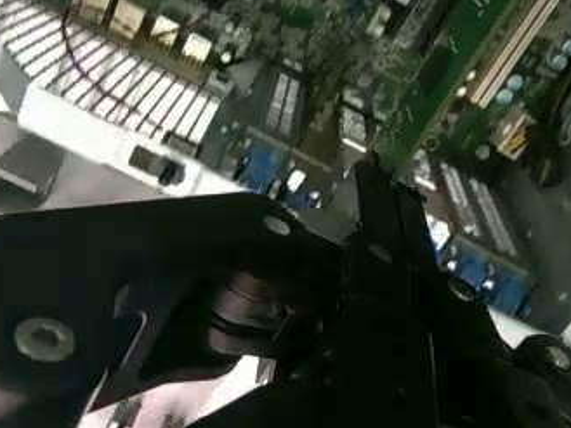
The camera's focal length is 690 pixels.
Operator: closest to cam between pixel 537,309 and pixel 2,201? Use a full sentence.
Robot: Measured from the camera, the closer of pixel 537,309 and pixel 2,201 is pixel 537,309.
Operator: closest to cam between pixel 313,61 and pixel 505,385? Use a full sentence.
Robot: Measured from the camera, the closer of pixel 313,61 and pixel 505,385 is pixel 505,385.
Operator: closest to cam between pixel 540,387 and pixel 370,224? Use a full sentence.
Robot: Measured from the camera, the closer of pixel 540,387 and pixel 370,224 is pixel 540,387.
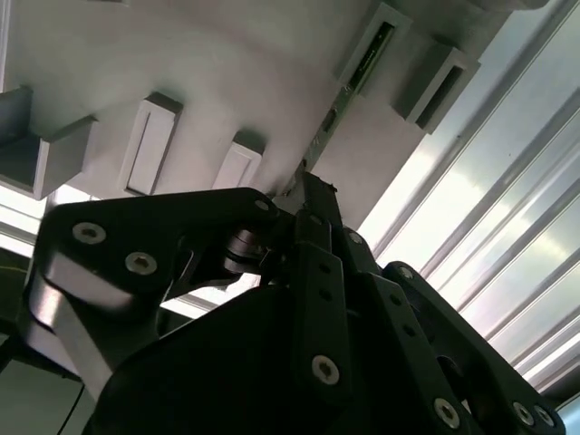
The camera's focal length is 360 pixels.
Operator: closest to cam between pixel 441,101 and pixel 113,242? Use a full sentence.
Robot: Measured from the camera, the closer of pixel 441,101 and pixel 113,242 is pixel 113,242.
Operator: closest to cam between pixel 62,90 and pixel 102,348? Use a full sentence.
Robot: Measured from the camera, the closer of pixel 62,90 and pixel 102,348 is pixel 102,348.
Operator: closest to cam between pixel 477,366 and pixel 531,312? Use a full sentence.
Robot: Measured from the camera, the closer of pixel 477,366 and pixel 531,312 is pixel 477,366.
